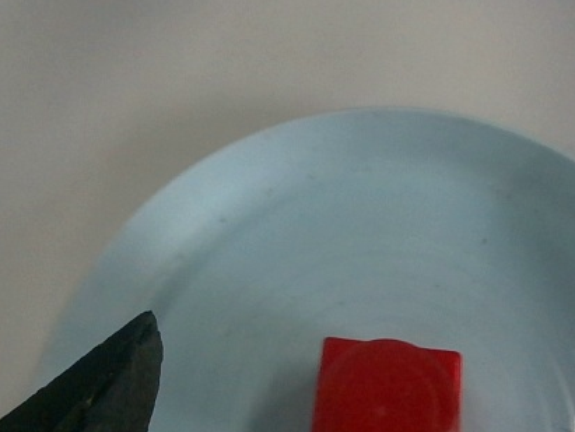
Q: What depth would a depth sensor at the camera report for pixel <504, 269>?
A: 17.0 centimetres
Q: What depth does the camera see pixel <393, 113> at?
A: 18.2 centimetres
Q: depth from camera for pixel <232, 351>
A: 17.2 centimetres
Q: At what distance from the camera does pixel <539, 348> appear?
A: 15.9 centimetres
